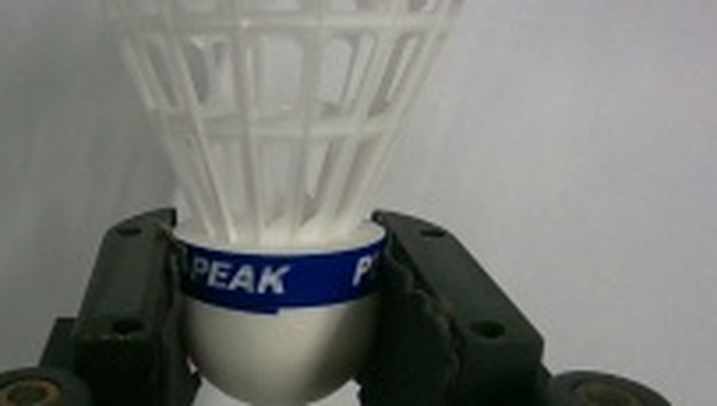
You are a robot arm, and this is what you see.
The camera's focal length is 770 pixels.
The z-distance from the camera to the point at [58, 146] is 6.0 inches.
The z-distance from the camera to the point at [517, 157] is 6.9 inches.
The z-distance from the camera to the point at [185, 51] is 3.0 inches.
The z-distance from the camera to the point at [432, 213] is 6.7 inches.
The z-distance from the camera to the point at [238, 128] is 3.1 inches.
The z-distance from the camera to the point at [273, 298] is 3.4 inches.
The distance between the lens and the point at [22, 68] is 5.9 inches.
